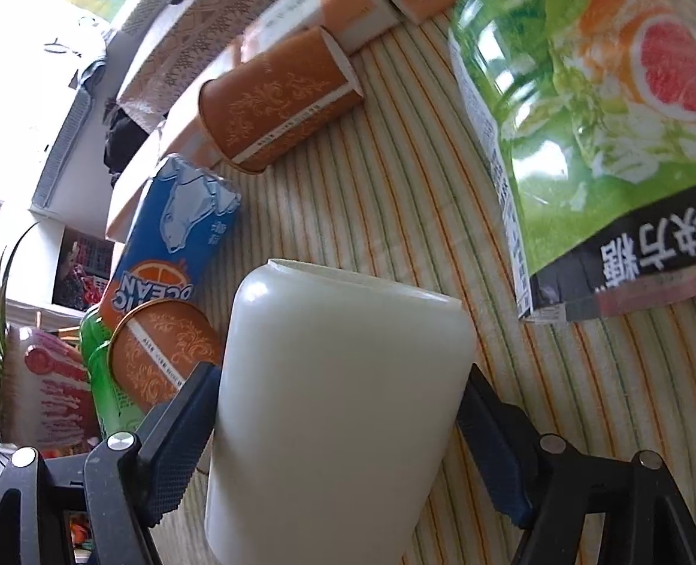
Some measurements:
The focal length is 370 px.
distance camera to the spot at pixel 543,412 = 11.5 cm
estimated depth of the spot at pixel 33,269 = 177.5 cm
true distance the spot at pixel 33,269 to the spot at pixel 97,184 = 74.6 cm
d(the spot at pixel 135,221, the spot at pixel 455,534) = 25.2 cm
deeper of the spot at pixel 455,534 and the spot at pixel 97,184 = The spot at pixel 97,184
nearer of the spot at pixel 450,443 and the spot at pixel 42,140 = The spot at pixel 450,443
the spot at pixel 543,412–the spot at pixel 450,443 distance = 3.9 cm
